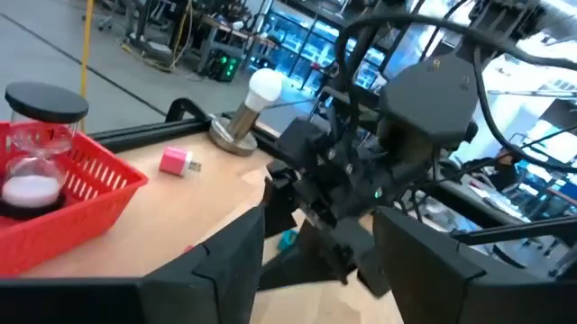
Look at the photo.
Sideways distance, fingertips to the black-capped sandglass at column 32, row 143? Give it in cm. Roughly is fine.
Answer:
left: 19 centimetres
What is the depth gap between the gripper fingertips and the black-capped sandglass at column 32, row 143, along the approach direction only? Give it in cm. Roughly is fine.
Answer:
10 centimetres
